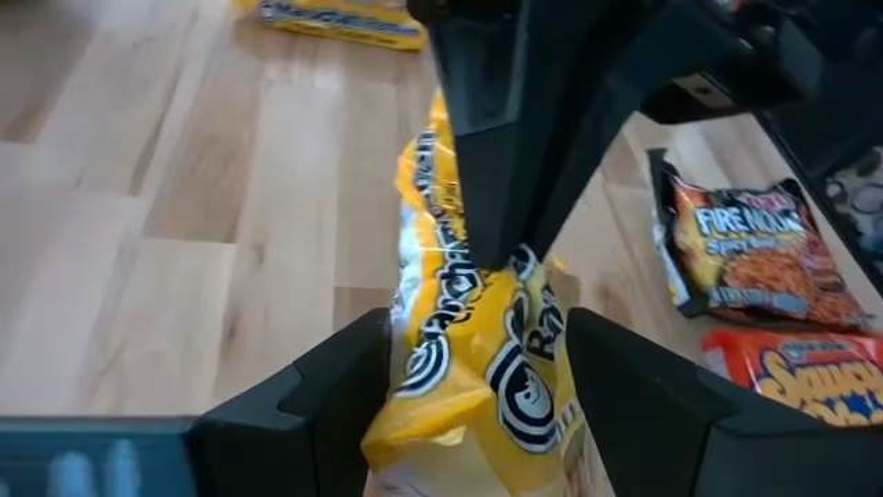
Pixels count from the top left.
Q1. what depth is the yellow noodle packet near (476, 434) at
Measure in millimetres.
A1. about 88 millimetres

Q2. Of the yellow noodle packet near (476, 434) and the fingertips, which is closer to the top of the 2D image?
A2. the fingertips

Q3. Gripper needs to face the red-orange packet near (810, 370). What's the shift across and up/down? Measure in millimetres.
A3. 172 millimetres to the right, 75 millimetres down

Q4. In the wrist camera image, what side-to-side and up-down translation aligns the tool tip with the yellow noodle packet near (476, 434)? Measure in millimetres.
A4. 4 millimetres to the left, 8 millimetres down

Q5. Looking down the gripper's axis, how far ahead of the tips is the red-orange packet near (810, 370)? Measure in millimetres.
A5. about 91 millimetres

